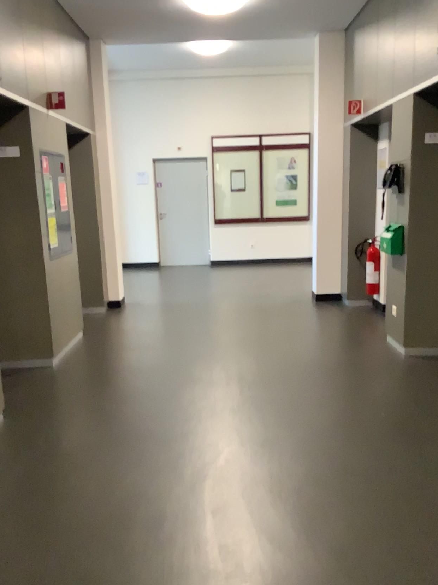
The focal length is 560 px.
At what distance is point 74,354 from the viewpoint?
4.99 metres

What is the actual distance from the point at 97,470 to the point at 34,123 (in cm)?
294

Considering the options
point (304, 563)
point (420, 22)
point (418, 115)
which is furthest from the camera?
point (418, 115)

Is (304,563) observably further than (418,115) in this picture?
No

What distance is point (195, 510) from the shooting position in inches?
98.2

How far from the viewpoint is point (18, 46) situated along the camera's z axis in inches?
163

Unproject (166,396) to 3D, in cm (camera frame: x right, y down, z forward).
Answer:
(-37, 73, 390)

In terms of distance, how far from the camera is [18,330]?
460 cm

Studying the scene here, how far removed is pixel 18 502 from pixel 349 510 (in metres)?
1.53

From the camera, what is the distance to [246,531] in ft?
7.64

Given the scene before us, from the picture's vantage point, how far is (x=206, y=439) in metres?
3.21

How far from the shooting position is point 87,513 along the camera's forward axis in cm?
250

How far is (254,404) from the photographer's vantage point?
3.71 m

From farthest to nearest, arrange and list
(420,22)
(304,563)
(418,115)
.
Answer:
1. (418,115)
2. (420,22)
3. (304,563)

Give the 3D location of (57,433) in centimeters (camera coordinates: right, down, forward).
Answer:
(-97, 85, 335)

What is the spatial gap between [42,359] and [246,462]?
97.1 inches

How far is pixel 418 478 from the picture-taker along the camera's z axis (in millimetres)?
2714

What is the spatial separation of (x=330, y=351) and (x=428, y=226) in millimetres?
1322

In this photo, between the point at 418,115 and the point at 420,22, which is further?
the point at 418,115

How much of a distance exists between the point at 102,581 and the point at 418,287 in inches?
136

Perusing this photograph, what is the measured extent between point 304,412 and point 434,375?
1.28 metres

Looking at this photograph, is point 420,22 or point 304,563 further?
point 420,22

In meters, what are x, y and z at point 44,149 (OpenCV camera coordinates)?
(-1.50, -1.22, 4.81)
